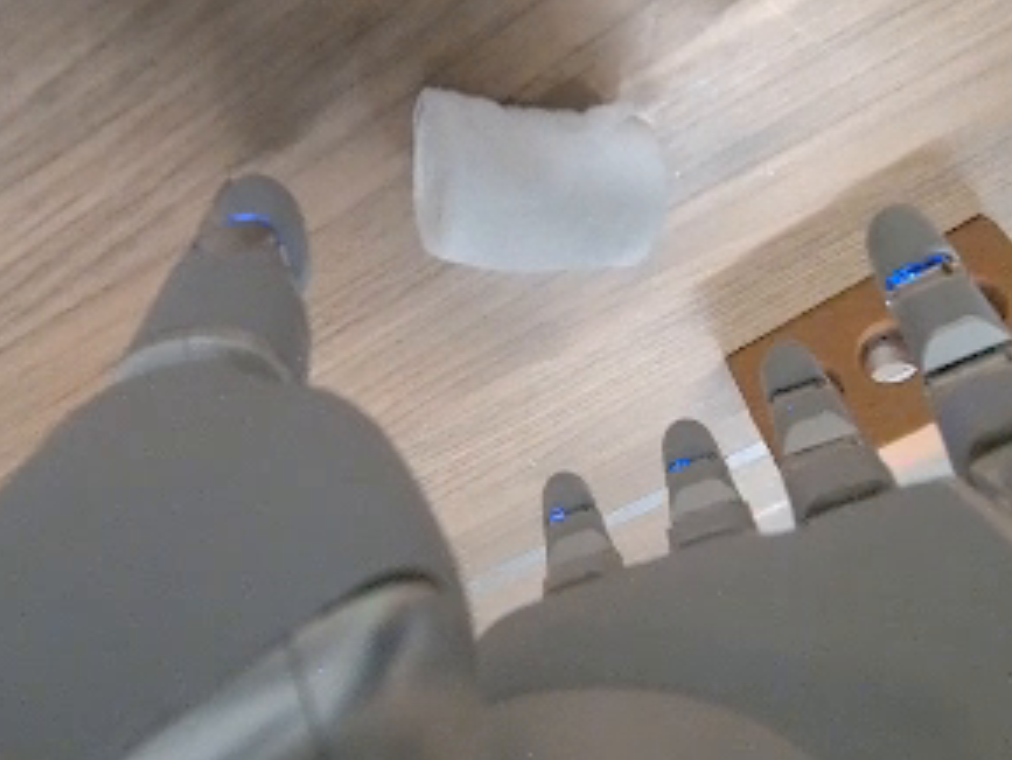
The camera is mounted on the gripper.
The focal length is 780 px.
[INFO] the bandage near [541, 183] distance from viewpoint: 6.2 inches
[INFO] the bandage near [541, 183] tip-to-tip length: 2.2 inches
